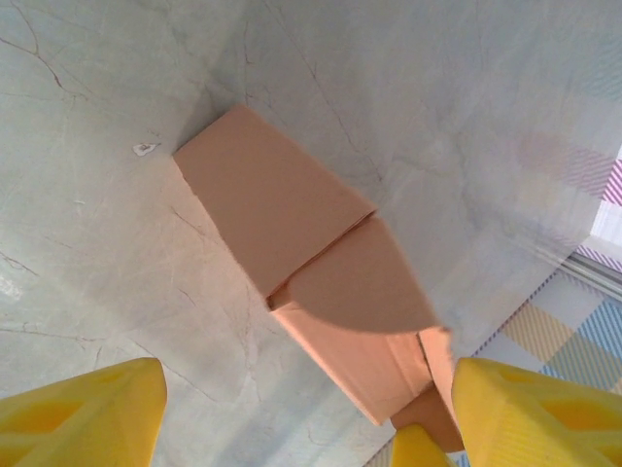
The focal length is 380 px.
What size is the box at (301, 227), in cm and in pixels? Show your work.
Real size ≈ 16.9 cm
Edges: (226, 114), (414, 398)
Apparent size = √((414 - 226)² + (398 - 114)²) = 341 px
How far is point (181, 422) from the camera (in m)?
0.271
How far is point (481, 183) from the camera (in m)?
0.357
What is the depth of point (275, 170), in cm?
13.9
